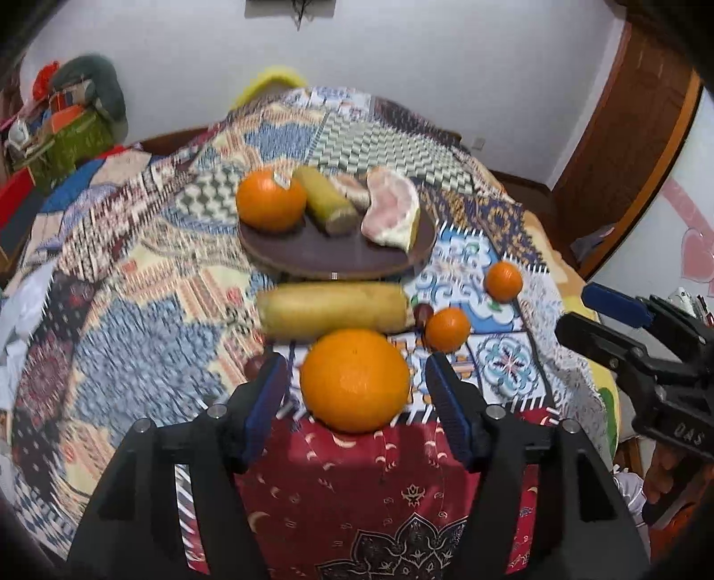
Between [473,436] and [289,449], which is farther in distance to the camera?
[289,449]

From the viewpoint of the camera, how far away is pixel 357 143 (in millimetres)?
410

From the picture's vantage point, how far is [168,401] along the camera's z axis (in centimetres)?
13.2

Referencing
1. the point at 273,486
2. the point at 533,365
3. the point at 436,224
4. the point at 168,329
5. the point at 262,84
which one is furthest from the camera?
the point at 262,84

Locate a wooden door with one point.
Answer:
[625, 134]

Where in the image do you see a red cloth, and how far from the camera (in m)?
[357,482], 0.125 m

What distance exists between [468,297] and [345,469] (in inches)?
6.76

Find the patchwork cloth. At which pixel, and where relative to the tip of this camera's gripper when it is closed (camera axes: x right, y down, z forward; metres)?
[134,277], offset (-0.188, -0.044, 0.044)

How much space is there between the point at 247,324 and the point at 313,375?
0.262 feet

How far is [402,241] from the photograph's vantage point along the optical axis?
23.8cm

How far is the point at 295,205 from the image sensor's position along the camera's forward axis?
0.746 feet

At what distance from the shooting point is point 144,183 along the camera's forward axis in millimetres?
256

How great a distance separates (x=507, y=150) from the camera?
154.4 centimetres

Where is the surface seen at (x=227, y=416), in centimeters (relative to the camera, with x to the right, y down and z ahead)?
(-3.9, 3.9, 7.0)

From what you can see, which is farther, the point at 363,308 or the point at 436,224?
the point at 436,224

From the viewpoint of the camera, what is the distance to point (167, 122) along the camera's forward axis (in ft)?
3.295

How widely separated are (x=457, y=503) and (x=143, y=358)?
0.221 meters

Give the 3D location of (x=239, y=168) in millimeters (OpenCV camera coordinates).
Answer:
(-153, -155, 309)

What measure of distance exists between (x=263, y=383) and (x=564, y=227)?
2.229 m

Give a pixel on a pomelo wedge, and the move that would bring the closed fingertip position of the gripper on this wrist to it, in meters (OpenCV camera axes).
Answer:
(393, 214), offset (0.033, -0.103, 0.117)

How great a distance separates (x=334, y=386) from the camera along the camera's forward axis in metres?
0.127

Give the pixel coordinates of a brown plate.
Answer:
(313, 257)
